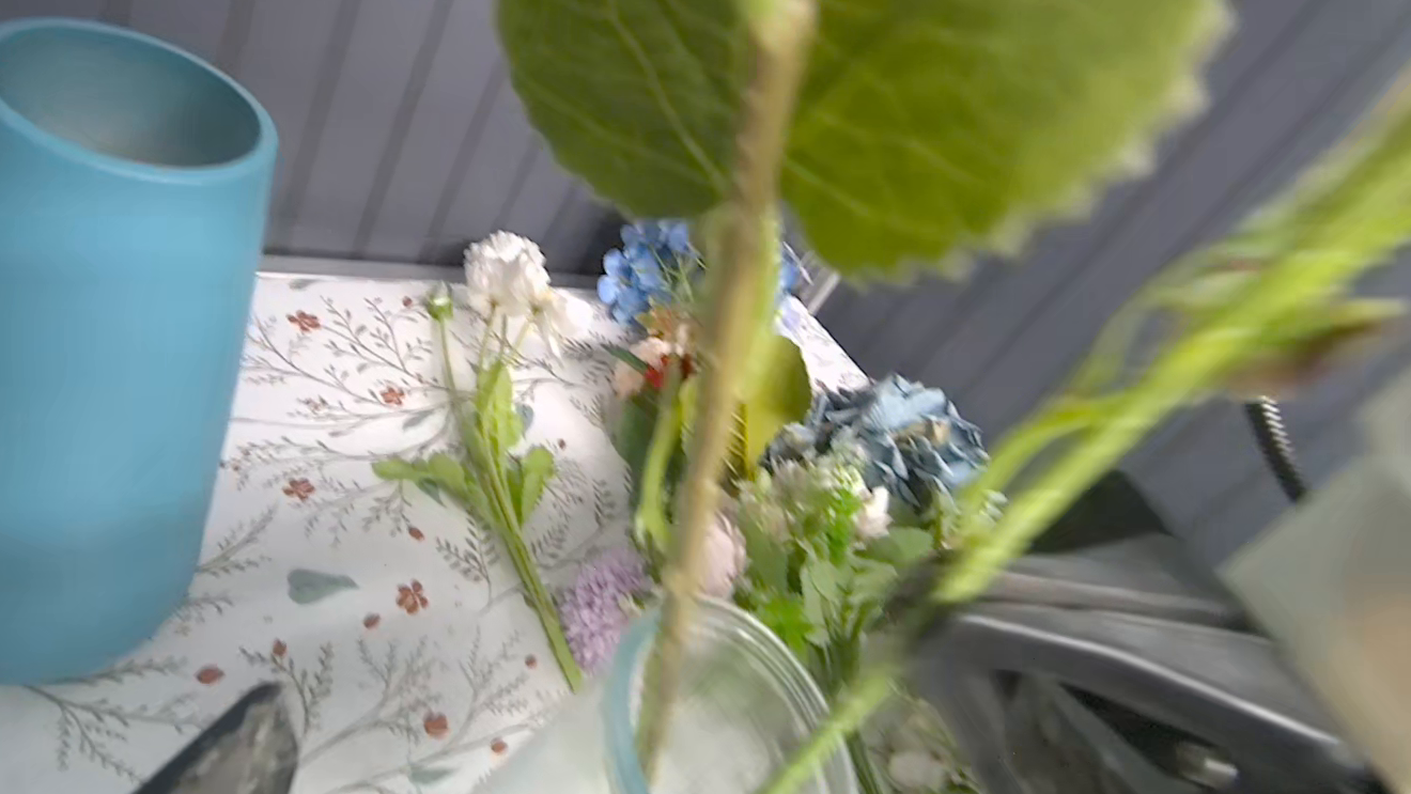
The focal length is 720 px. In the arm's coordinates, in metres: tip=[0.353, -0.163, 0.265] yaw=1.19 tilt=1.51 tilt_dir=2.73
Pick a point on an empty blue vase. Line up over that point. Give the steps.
Empty blue vase: pixel (75, 356)
Spot straight below the gripper: below the image
Error right in the image ≈ -0.129 m
Error up in the image ≈ 0.110 m
Image right, in the arm's axes = (cos(yaw), sin(yaw)) = (cos(1.19), sin(1.19)) = (0.372, 0.928)
Image up, in the arm's axes = (-sin(yaw), cos(yaw)) = (-0.928, 0.372)
Move = error right × image right + error up × image up = -0.129 × (0.372, 0.928) + 0.110 × (-0.928, 0.372) = (-0.150, -0.079) m
Goal = tip + move = (0.353, -0.163) + (-0.150, -0.079) = (0.203, -0.242) m
Length of the move = √((-0.150)² + (-0.079)²) = 0.170 m
Lined up before moving (within 0.02 m)? 0.170 ≥ 0.02, so no
